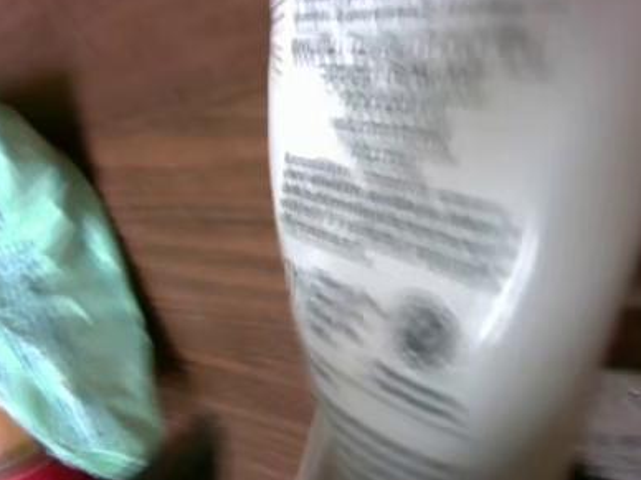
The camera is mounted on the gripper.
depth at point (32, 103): 16.7 cm
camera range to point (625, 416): 9.9 cm
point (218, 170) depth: 13.5 cm
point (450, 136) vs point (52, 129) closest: point (450, 136)
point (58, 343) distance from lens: 15.9 cm
